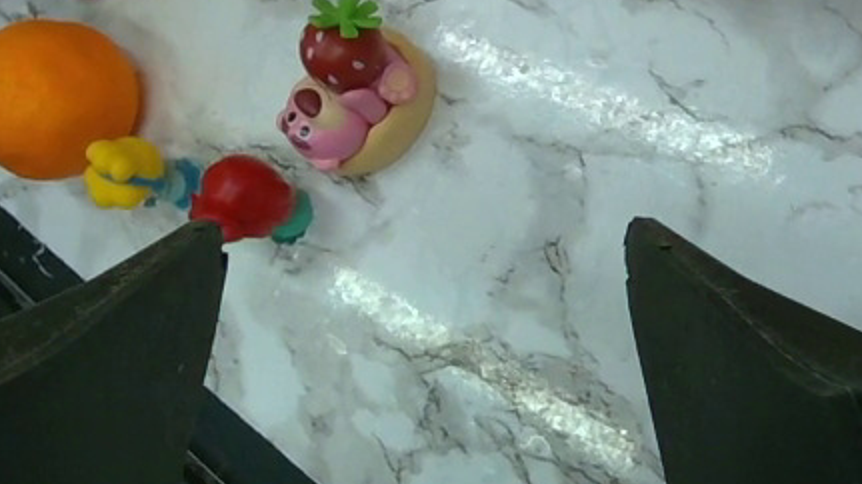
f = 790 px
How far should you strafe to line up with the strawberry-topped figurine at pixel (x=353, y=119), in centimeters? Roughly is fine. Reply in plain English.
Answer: The left-right offset of the strawberry-topped figurine at pixel (x=353, y=119) with respect to the end effector is 3 cm left.
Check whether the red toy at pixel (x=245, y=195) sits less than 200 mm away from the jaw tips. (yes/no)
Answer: Yes.
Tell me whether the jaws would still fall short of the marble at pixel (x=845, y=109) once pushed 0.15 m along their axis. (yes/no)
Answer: No.
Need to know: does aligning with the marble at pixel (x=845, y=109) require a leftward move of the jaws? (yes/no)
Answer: No.
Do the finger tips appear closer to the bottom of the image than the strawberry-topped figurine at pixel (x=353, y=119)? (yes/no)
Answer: Yes.
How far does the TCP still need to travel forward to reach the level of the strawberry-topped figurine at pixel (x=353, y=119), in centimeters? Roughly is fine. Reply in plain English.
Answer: The approach-axis offset between the TCP and the strawberry-topped figurine at pixel (x=353, y=119) is 11 cm.
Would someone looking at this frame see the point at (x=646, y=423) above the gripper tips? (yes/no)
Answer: No.
